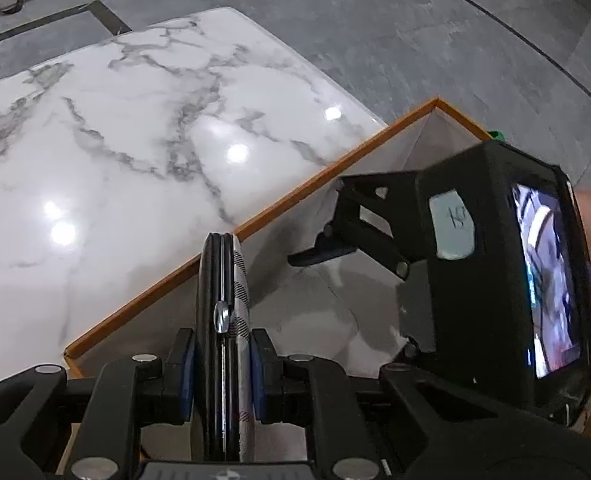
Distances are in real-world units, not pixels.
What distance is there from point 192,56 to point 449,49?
1.342 meters

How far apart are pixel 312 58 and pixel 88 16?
74.7 centimetres

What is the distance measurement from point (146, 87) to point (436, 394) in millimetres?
436

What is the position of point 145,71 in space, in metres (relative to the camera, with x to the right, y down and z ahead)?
(-0.160, -0.187, 0.447)

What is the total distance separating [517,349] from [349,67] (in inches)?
50.39

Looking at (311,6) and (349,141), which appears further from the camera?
(311,6)

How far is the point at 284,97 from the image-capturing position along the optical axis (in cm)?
46.4

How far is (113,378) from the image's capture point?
0.282ft

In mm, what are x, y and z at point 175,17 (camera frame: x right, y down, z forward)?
(-367, -722, 1278)

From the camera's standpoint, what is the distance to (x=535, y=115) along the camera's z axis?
1.386m

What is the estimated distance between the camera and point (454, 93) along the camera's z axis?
132.0 centimetres

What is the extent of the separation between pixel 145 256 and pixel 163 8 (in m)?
1.299

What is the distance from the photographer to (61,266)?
30.3 cm

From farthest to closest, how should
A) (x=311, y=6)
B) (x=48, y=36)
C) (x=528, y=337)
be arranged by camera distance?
(x=311, y=6)
(x=48, y=36)
(x=528, y=337)

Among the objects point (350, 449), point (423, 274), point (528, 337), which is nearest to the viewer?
point (350, 449)

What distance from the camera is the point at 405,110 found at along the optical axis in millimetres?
1202

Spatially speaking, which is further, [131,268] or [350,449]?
[131,268]

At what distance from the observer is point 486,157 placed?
0.131 m

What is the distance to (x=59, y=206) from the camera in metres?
0.332

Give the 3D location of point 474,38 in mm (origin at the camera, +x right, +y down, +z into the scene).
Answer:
(776, -823, 1625)

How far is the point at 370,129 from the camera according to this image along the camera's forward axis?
46.0 cm

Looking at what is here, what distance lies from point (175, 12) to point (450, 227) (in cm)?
143.8

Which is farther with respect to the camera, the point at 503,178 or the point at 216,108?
the point at 216,108
